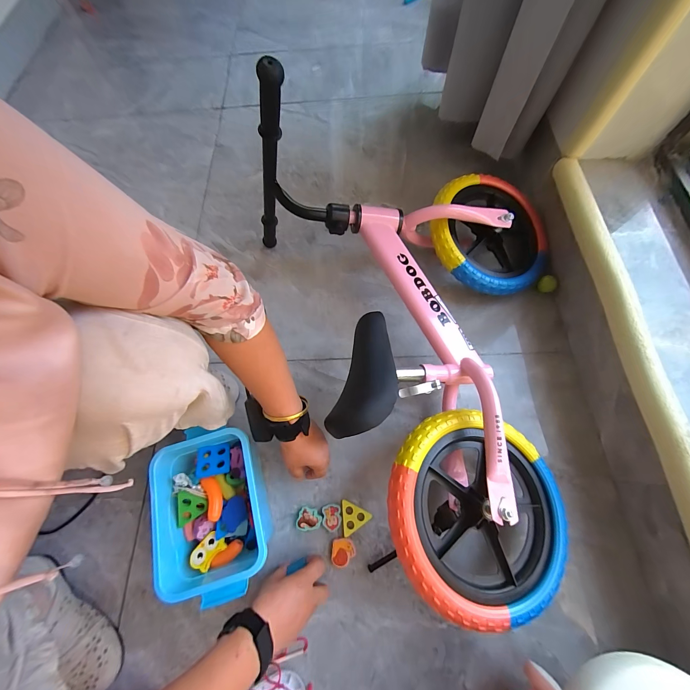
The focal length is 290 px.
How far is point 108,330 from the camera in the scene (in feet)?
0.699

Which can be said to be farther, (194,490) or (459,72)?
(459,72)

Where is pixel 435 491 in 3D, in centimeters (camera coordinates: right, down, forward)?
(13.9, 22.5, 45.1)

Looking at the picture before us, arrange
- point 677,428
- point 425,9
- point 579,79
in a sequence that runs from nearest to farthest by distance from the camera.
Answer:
1. point 677,428
2. point 579,79
3. point 425,9

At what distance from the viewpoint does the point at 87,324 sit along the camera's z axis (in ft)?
0.685

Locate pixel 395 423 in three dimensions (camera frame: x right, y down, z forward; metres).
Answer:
(0.090, 0.141, 0.530)

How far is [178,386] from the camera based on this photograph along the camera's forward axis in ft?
0.792

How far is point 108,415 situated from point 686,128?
89.2cm

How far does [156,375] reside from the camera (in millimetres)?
225

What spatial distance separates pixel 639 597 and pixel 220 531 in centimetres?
60.3

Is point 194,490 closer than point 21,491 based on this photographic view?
No

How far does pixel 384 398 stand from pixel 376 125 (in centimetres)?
85.5

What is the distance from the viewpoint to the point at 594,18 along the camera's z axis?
0.480 metres

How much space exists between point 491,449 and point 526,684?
32.4cm

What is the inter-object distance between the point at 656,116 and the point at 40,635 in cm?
118.7

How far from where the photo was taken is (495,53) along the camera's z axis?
0.649m

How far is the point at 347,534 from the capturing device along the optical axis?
468mm

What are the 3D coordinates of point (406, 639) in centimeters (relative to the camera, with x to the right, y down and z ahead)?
(8.8, 42.4, 42.3)

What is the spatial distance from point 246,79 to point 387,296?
874mm

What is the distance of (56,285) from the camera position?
0.177m

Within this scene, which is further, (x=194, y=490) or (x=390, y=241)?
(x=390, y=241)

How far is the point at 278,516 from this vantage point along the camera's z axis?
48.4 cm

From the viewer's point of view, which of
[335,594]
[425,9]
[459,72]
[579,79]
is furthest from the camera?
[425,9]
